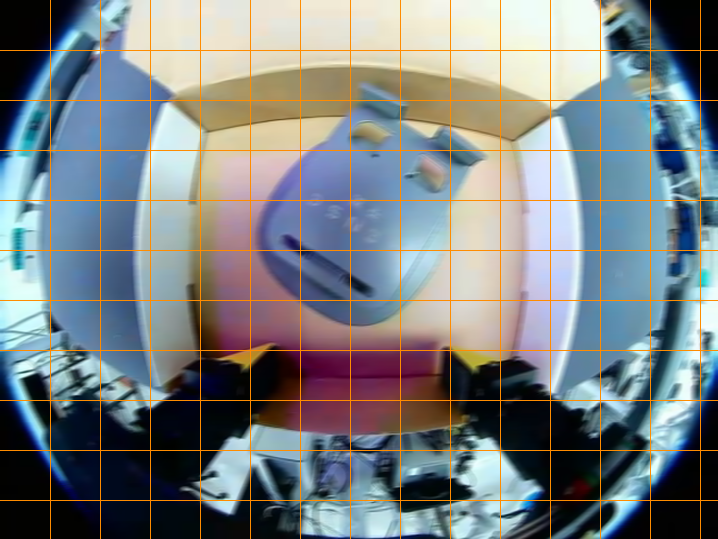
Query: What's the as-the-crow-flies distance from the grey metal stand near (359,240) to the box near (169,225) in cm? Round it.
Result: 10 centimeters
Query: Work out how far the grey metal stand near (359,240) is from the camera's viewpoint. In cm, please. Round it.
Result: 8 centimeters
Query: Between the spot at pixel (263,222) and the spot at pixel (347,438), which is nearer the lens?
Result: the spot at pixel (263,222)
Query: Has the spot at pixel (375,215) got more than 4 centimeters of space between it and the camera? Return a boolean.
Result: true
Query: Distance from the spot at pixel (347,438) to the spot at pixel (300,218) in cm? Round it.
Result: 100 centimeters
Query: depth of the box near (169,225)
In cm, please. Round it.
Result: 9 centimeters
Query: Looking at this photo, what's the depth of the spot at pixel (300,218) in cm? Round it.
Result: 8 centimeters
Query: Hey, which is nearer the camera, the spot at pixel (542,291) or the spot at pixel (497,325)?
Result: the spot at pixel (542,291)
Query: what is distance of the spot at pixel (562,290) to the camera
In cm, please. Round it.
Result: 7 centimeters
